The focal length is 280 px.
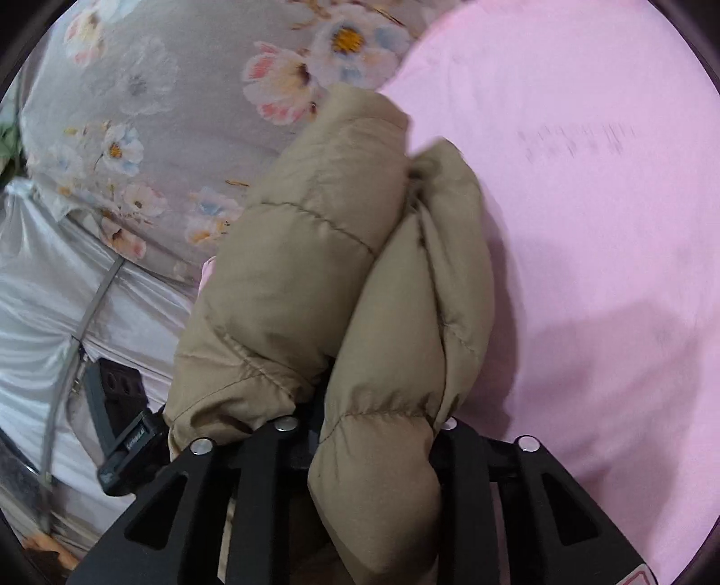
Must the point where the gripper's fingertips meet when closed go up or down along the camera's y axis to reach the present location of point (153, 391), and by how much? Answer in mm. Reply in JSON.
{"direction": "down", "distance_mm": 235}

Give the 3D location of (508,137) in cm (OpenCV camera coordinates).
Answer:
(11.4, -12.9, 16.6)

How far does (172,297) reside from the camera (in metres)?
0.81

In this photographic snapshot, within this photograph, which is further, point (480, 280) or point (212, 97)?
point (212, 97)

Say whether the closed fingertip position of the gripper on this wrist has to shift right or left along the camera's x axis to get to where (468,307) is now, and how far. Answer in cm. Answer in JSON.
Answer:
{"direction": "right", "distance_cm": 3.4}

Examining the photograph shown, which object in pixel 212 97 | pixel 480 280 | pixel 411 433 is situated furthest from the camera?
pixel 212 97

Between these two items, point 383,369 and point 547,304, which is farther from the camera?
point 547,304

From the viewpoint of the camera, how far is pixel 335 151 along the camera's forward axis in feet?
0.30

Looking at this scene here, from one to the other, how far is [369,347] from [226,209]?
83.0cm

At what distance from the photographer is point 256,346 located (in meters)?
0.08

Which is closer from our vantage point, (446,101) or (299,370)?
(299,370)

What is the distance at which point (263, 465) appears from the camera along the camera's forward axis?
6.2 cm

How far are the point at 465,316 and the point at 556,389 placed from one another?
53 mm

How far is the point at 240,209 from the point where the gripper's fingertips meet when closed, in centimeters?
78.3

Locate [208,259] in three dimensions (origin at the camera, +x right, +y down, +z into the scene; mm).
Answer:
(-576, -163, 924)

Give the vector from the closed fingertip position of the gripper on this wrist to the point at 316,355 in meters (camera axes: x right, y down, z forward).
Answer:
(-0.016, -0.019, -0.039)

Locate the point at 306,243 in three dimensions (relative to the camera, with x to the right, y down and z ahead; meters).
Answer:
(-0.017, -0.019, 0.085)

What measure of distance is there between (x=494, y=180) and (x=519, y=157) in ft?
0.09

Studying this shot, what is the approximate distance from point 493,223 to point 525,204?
0.02m

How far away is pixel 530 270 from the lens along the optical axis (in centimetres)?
12.0

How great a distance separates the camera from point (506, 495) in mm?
60

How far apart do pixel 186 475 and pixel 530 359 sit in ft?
0.43

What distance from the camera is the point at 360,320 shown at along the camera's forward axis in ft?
0.28

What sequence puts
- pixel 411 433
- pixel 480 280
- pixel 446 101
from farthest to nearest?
pixel 446 101 > pixel 480 280 > pixel 411 433

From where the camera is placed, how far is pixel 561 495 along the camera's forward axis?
0.153ft

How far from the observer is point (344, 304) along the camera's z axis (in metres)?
0.09

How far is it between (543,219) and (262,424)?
0.532ft
